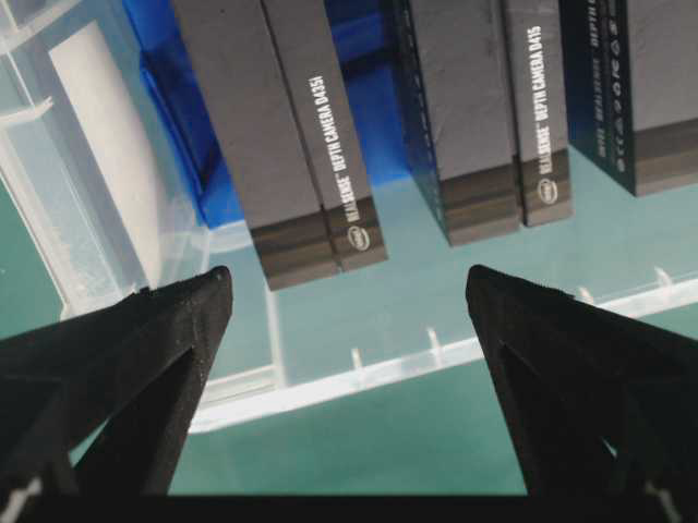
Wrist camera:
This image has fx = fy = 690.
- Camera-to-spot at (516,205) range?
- Approximately 290mm.
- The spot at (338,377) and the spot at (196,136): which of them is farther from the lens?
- The spot at (196,136), I'd say.
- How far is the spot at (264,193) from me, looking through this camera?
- It's 272mm away.
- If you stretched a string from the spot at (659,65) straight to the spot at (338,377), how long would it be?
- Roughly 172mm in a straight line.
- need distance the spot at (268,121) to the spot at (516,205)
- Close to 109mm.
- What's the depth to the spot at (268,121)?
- Roughly 259mm from the viewpoint.
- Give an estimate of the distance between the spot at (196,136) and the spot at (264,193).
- About 85mm.
